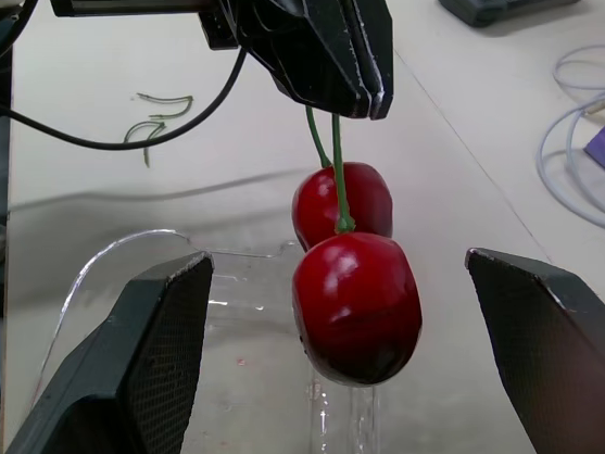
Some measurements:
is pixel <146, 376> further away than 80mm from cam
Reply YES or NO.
NO
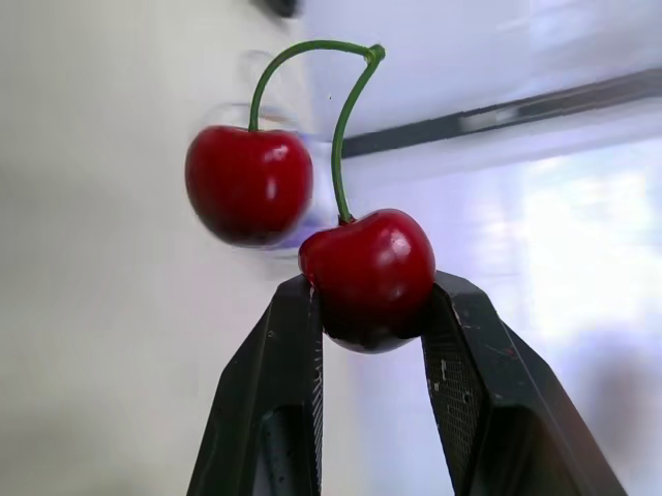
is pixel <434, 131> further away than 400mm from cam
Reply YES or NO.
YES
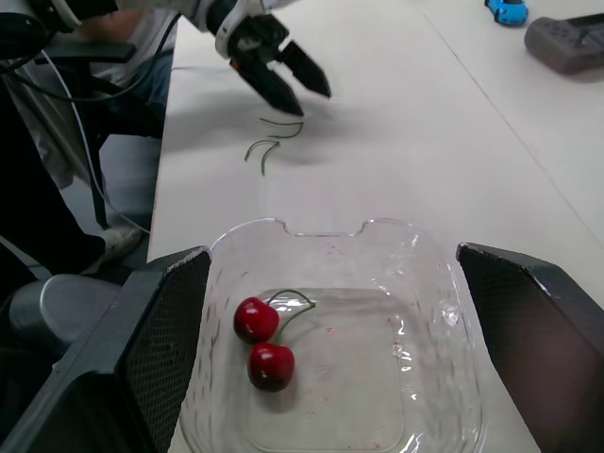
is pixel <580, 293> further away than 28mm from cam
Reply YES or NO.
YES
